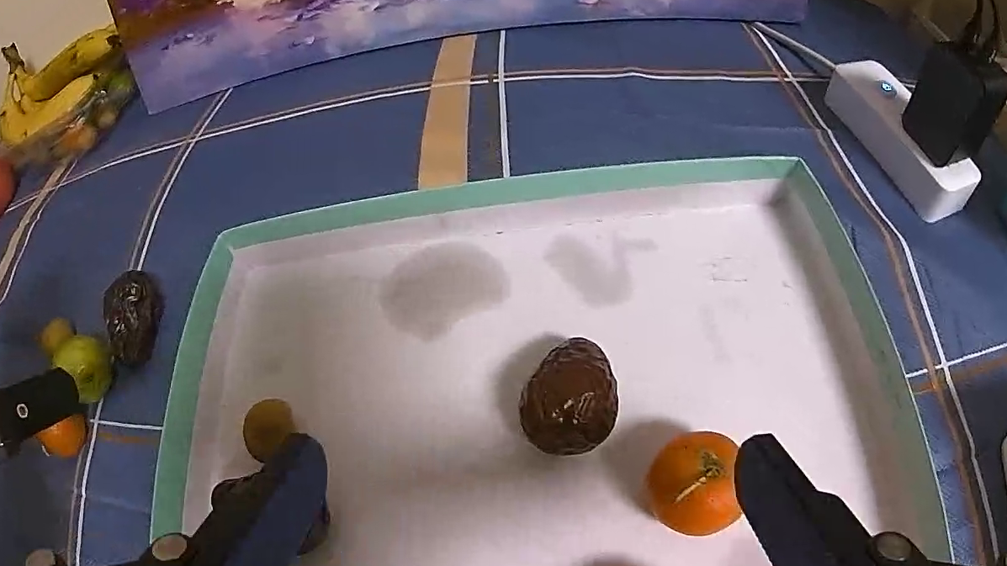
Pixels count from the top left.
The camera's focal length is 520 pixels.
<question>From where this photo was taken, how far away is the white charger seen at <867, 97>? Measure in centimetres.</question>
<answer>About 24.9 centimetres.</answer>
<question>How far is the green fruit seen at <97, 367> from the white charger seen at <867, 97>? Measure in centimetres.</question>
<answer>Straight line: 46.6 centimetres.</answer>
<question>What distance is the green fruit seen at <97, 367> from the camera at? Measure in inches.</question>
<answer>Around 7.9 inches.</answer>
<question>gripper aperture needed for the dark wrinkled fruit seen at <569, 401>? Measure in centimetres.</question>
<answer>3.3 centimetres</answer>
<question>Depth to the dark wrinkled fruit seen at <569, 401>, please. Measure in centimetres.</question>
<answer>It's about 16.4 centimetres away.</answer>
